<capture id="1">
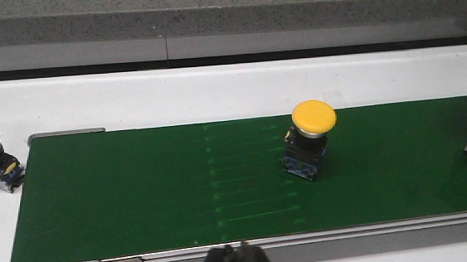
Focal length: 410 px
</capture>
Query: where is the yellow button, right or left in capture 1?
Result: right
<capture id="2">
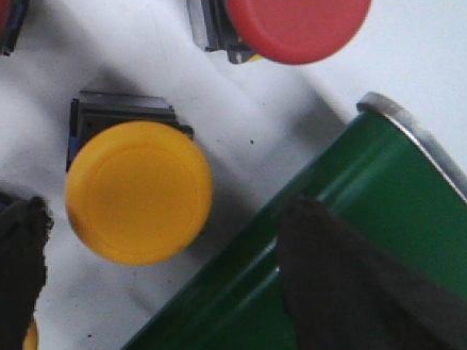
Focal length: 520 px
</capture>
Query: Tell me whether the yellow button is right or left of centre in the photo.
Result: left
